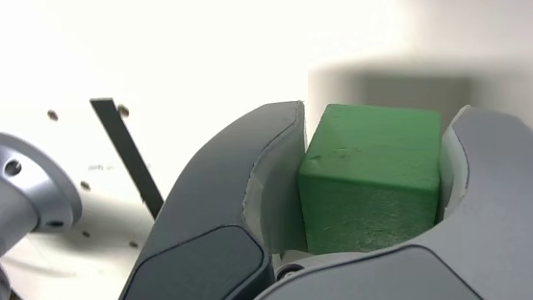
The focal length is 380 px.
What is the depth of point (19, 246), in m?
0.40
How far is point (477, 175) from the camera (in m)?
0.08
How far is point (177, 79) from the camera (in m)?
0.22
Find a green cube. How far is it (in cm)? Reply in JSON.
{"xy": [368, 170], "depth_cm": 10.2}
